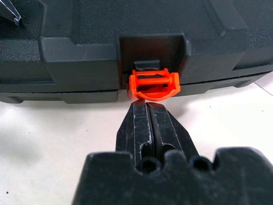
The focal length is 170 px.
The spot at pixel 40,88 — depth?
0.099 m.

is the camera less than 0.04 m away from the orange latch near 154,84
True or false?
False.

